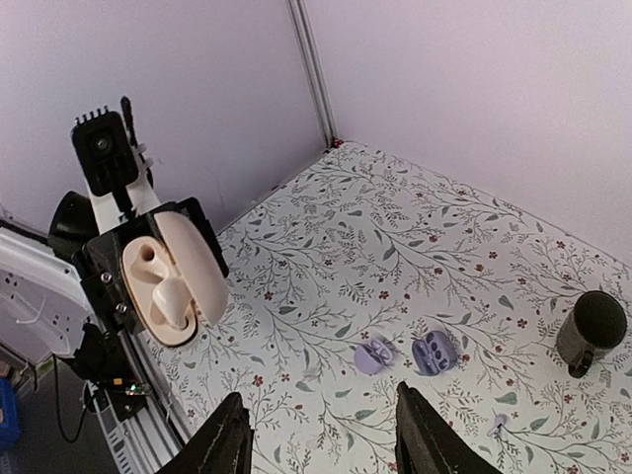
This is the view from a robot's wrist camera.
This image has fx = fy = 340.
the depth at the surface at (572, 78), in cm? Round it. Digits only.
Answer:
36
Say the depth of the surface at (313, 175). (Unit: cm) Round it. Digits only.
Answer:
83
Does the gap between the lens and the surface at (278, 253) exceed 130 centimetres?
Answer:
No.
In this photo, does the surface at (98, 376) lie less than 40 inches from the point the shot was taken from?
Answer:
Yes.
